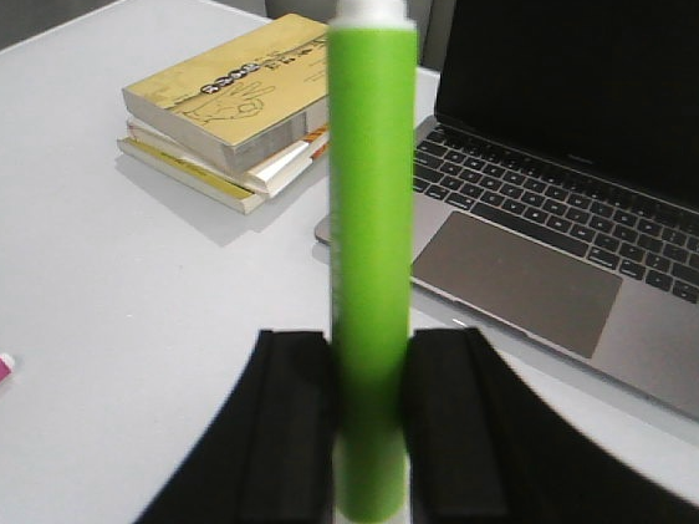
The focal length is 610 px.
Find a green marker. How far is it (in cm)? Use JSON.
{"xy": [372, 39], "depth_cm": 8.6}
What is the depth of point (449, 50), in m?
0.57
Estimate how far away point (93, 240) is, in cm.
48.1
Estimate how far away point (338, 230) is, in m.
0.10
